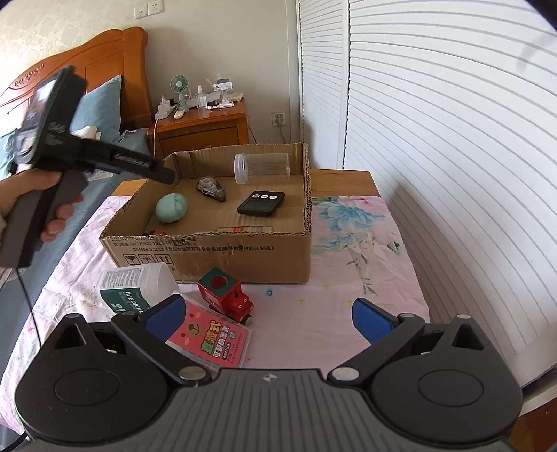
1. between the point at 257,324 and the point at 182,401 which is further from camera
point at 257,324
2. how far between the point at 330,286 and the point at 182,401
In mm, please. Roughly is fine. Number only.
261
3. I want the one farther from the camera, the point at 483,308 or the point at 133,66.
point at 133,66
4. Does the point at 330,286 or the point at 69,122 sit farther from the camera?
point at 330,286
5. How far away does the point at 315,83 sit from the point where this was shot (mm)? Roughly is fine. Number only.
1046
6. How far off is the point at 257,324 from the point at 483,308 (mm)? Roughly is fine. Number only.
340
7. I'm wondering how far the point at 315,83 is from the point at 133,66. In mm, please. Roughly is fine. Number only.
941
